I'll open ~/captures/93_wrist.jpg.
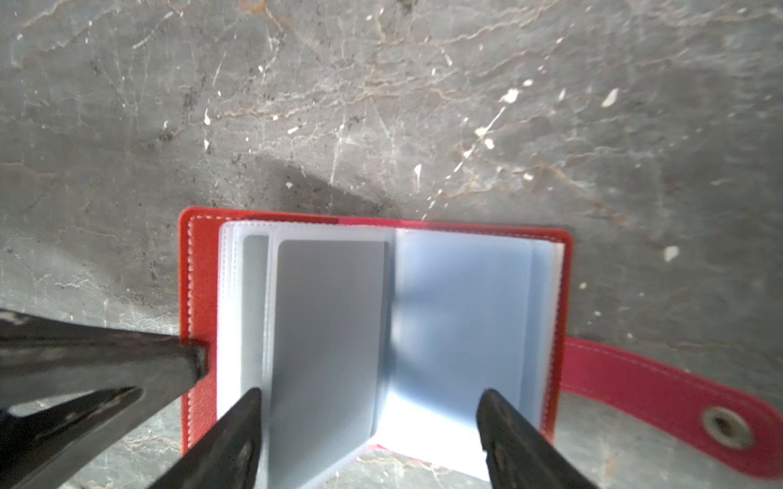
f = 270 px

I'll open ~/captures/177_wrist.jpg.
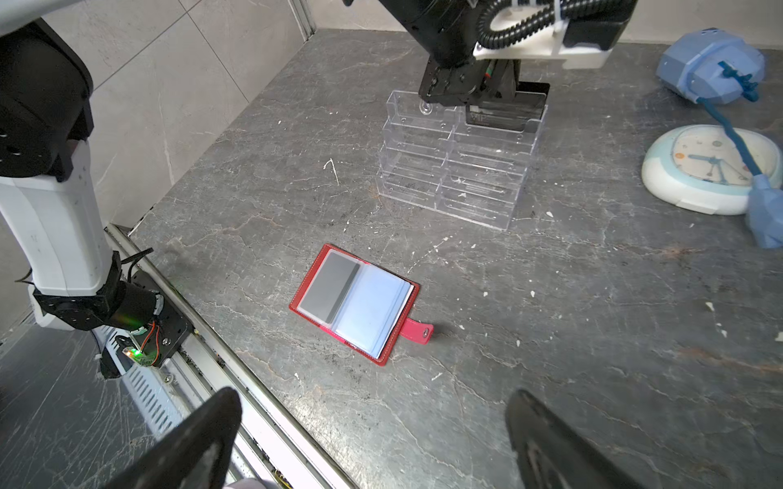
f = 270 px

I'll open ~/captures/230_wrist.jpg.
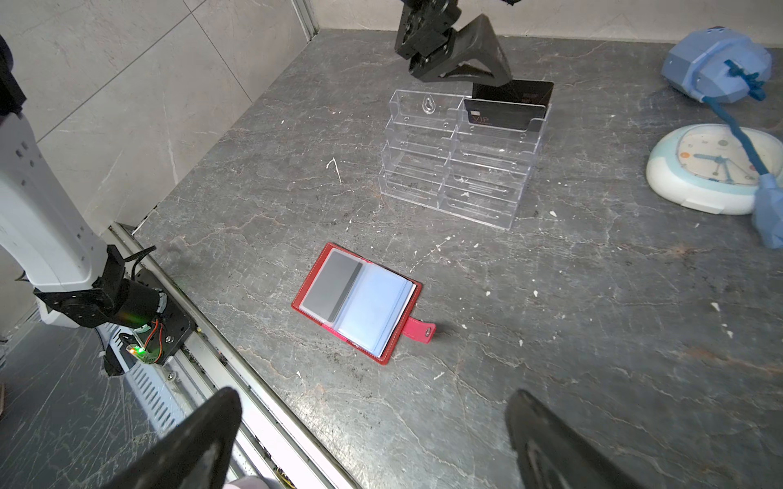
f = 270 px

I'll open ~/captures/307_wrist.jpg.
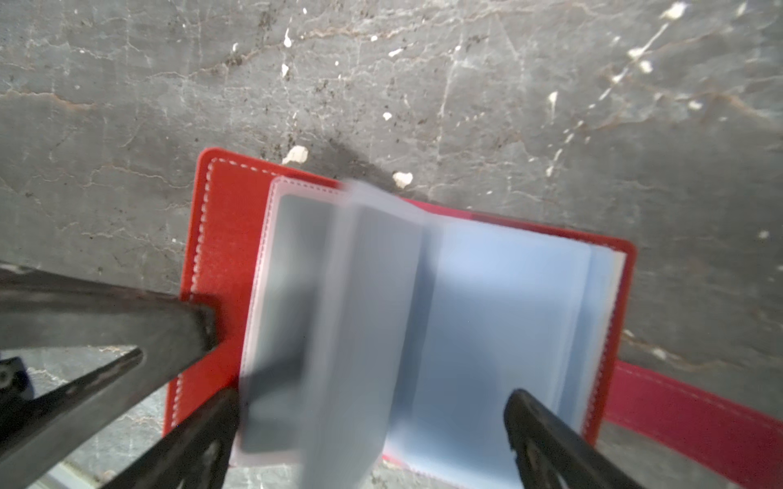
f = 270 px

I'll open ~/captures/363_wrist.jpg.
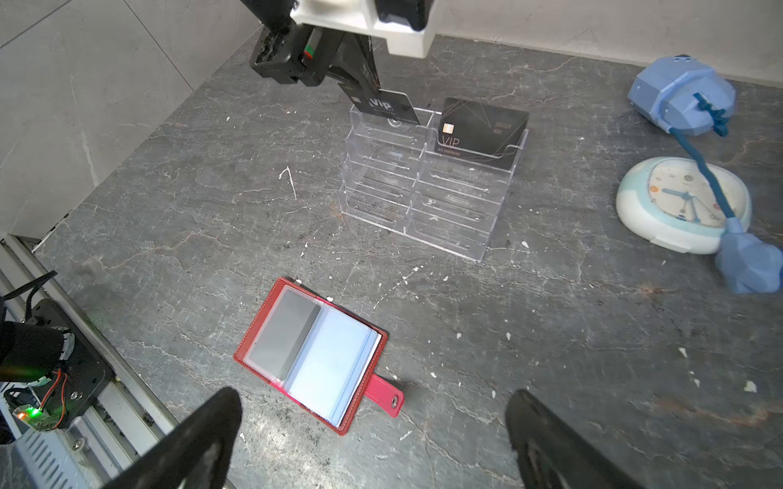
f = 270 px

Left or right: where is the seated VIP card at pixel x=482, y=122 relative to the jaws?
right
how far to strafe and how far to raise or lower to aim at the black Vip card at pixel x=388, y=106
right by 1.8 cm, up by 7.8 cm
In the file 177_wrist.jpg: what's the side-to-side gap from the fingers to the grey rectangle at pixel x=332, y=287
left by 5.5 cm
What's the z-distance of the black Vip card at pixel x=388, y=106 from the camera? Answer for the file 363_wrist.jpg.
30.6 cm
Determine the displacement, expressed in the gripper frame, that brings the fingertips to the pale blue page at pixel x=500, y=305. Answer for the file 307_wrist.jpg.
right by 4.8 cm, up by 2.2 cm, forward by 2.1 cm
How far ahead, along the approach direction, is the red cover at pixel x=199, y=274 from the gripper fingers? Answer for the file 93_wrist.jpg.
1.9 cm
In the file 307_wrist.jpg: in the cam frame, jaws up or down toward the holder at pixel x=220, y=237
up
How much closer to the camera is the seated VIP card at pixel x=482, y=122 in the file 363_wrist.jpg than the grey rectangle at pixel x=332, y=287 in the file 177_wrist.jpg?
9.3 cm
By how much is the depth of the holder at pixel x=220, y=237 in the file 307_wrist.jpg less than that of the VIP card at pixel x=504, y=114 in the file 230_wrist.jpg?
24.3 cm
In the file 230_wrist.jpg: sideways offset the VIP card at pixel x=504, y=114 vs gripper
right by 15.9 cm
